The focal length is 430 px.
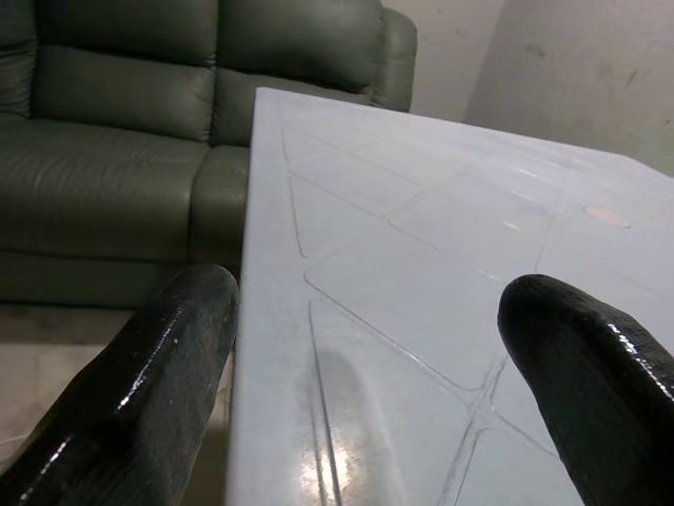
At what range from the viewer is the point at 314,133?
534mm

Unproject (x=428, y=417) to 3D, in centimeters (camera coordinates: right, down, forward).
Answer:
(3.4, 6.6, 16.8)

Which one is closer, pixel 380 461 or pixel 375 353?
pixel 380 461

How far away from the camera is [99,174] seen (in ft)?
3.084

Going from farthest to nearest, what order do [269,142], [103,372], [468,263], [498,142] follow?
[498,142], [269,142], [468,263], [103,372]

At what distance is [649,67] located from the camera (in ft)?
3.607

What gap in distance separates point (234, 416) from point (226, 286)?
7.7 cm

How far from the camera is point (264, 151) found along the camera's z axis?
43.0cm

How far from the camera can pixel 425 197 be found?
408 mm

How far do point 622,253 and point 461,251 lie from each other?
7.09 inches

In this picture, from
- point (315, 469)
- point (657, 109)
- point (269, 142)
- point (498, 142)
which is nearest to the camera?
point (315, 469)

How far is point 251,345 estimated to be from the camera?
7.25 inches

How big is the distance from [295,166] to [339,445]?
299mm

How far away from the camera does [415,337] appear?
0.212 metres

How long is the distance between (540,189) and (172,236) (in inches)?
30.16

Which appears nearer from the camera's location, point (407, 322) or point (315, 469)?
point (315, 469)

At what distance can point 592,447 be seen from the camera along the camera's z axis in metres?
0.072

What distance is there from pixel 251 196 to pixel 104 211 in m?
0.734

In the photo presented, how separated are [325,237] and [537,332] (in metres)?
0.208

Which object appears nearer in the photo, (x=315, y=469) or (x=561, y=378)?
(x=561, y=378)

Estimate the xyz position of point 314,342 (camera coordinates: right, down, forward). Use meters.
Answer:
(-0.012, 0.041, 0.194)

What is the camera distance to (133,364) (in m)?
0.063

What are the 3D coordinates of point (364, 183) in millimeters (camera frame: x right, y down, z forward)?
(22, -63, 405)
